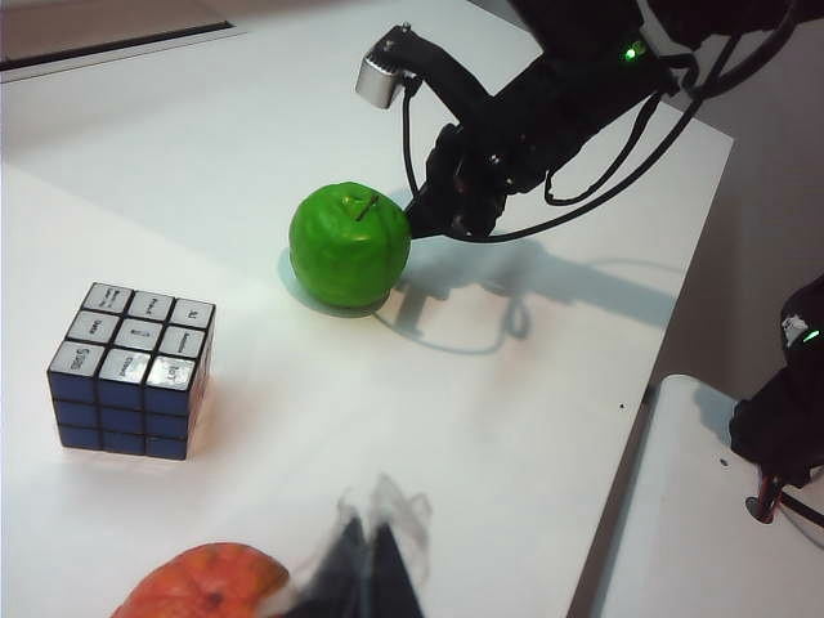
Does reaching the apple mean moving the hand left or right? Left.
How far does the TCP still need to travel forward to reach the level of the apple? No need to be exact. Approximately 27 centimeters.
